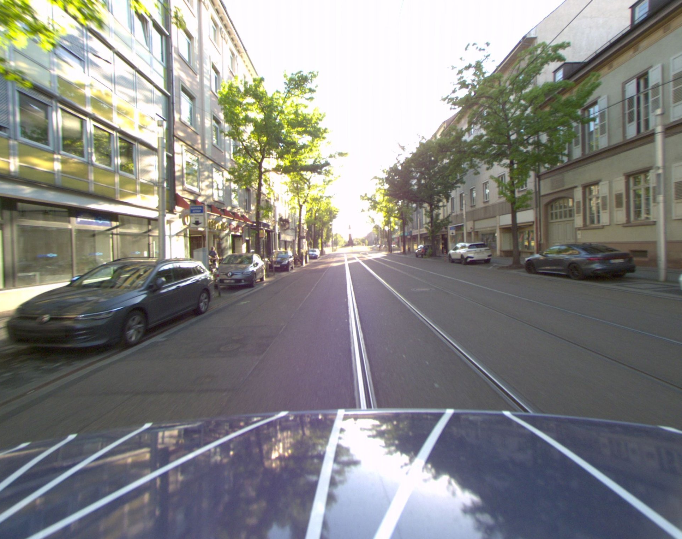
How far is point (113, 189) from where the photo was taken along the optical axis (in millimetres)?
12284

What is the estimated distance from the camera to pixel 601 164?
673 inches

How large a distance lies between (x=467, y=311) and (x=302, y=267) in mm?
21615

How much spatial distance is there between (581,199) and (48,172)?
24.8 meters

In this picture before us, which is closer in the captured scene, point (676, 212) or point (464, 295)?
point (464, 295)

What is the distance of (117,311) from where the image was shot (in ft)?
17.7

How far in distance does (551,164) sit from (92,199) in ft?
75.9

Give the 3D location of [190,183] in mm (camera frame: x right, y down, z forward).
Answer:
(-9062, -5191, 19063)

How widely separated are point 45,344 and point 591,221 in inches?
937

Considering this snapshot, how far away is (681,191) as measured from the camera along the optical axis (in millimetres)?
13148

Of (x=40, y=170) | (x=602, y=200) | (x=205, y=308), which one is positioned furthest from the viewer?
(x=602, y=200)

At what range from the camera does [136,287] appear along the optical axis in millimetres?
7306

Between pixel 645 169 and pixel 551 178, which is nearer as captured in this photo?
pixel 645 169

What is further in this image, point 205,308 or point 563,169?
point 563,169

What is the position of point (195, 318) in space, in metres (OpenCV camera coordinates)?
(-3.62, 1.20, 8.11)

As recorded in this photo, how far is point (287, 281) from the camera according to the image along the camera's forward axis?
1661 centimetres

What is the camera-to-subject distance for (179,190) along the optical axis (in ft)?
56.6

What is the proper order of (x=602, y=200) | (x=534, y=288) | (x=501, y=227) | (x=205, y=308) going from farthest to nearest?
(x=501, y=227)
(x=602, y=200)
(x=534, y=288)
(x=205, y=308)

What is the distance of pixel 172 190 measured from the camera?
16.3 metres

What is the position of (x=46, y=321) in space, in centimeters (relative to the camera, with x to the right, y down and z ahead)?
(-447, 77, 494)

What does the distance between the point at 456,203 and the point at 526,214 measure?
1545 centimetres

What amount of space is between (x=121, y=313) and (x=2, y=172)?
675cm

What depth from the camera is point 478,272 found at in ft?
58.7
